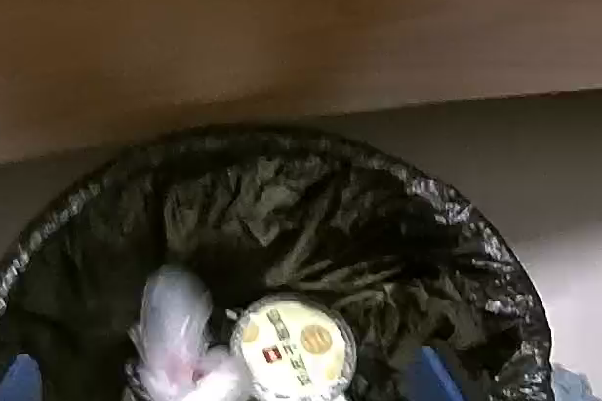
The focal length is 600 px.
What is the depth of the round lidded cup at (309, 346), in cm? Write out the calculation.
Physical size ≈ 7.3 cm
Edge pixels: (249, 372), (348, 331)
Size in the image = √((348 - 249)² + (372 - 331)²) = 107 px
Depth = focal length × physical size / size in the image = 600 × 7.3 / 107 = 40.9 cm
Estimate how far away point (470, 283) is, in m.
0.277
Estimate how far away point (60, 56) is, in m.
0.211
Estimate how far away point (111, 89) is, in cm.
23.9
